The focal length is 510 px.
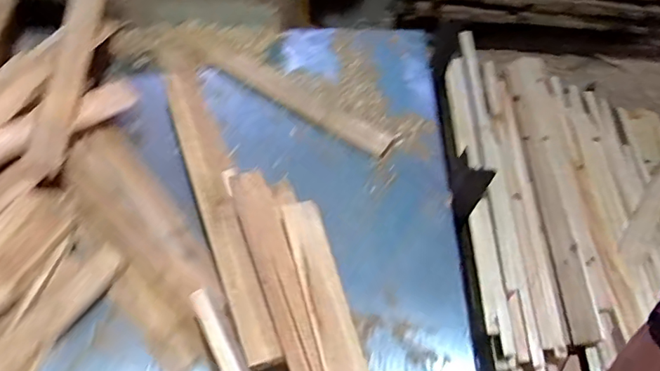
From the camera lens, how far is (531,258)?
31.47 inches

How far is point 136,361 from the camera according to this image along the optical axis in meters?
0.623

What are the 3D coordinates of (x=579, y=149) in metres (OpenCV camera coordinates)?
(0.489, -0.071, 1.001)

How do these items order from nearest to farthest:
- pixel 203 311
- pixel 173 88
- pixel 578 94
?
pixel 203 311 < pixel 173 88 < pixel 578 94

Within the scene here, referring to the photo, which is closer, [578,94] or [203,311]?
[203,311]

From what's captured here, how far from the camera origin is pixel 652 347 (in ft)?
1.321

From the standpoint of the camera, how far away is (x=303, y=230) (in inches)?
22.40

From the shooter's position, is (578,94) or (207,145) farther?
(578,94)

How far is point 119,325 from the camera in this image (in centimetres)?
63.8

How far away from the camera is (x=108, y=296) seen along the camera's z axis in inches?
25.56

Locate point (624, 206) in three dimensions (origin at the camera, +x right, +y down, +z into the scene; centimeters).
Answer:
(54.0, 3.8, 93.7)

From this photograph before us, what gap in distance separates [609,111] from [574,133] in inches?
3.44

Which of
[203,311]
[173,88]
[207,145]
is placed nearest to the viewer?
[203,311]

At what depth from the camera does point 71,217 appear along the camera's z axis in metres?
0.678

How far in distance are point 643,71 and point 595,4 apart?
38.5cm

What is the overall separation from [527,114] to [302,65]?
0.424 metres

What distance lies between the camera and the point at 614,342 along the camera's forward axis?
2.459 ft

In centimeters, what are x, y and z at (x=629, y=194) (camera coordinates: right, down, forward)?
(56.0, 1.6, 95.6)

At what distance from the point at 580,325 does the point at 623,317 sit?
8.0 cm

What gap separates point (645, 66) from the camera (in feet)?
6.313

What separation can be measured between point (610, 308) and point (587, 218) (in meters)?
0.161

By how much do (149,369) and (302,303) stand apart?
238 millimetres

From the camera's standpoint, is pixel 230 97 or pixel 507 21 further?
pixel 507 21
